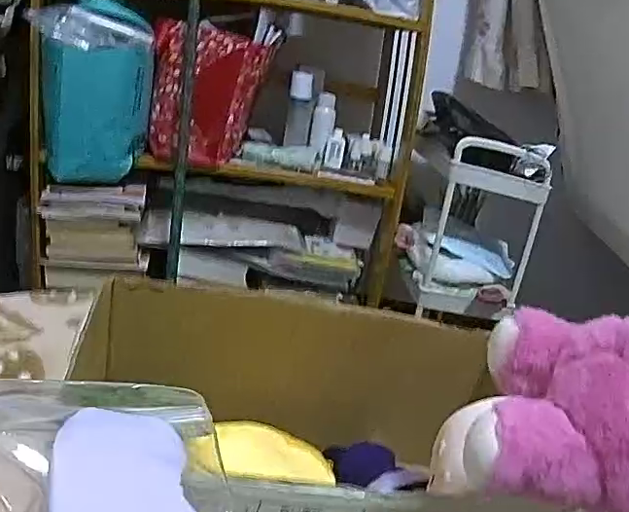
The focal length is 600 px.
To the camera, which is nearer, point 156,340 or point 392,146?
point 156,340

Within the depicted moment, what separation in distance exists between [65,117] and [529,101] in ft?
3.305

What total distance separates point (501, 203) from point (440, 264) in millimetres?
361

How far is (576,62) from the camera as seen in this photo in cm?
106.8

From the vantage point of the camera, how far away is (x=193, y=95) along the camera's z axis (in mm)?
1024

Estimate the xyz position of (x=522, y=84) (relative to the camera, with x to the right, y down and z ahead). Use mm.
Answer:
(463, -380, 1211)

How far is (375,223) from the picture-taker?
123.1 centimetres

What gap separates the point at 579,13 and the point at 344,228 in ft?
2.199

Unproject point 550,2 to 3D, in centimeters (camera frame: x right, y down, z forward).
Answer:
(52.5, -54.5, 112.2)

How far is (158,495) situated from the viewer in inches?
3.89

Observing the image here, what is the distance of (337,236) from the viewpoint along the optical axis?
1.248m

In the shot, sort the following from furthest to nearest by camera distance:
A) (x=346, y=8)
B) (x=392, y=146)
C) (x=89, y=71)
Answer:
(x=392, y=146) → (x=346, y=8) → (x=89, y=71)

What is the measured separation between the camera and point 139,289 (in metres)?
0.316

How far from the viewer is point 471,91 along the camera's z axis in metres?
1.359

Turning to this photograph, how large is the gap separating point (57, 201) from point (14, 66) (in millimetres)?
325

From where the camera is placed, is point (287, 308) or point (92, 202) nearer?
point (287, 308)

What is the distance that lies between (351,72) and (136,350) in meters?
1.109

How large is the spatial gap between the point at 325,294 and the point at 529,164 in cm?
49.7

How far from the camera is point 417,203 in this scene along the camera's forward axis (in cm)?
124.6

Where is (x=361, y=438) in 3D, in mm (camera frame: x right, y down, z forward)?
(33, 116, 380)

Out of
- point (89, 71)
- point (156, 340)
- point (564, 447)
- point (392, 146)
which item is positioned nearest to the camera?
point (564, 447)

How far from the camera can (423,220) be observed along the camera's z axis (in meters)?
1.166

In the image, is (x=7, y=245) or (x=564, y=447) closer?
(x=564, y=447)
